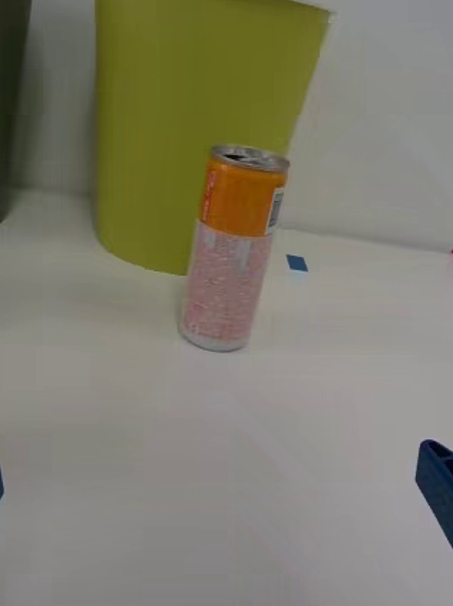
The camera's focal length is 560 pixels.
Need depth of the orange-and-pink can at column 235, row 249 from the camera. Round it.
roughly 36cm

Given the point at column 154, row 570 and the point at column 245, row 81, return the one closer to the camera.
the point at column 154, row 570

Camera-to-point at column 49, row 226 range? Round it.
roughly 55cm

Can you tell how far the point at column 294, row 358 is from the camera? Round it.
roughly 41cm

